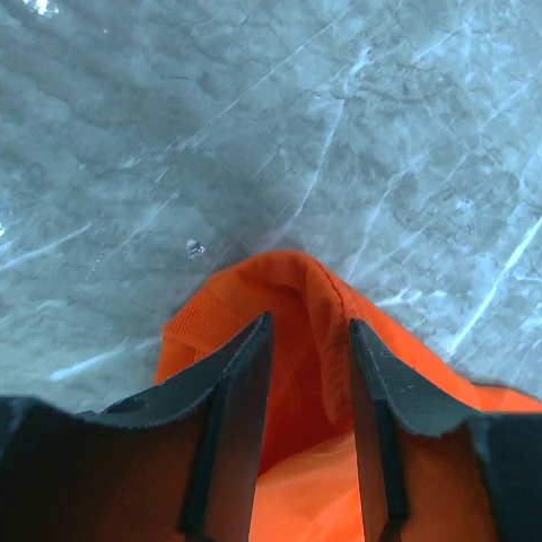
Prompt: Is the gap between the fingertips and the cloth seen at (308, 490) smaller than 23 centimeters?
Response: Yes

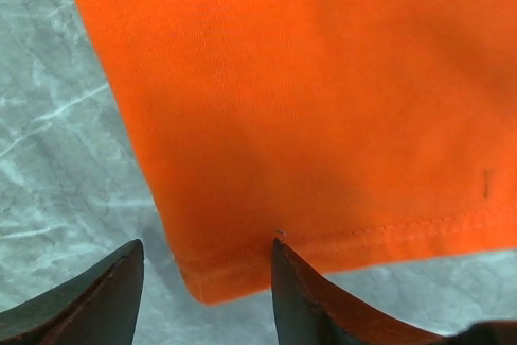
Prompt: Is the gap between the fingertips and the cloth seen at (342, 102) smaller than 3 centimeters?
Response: No

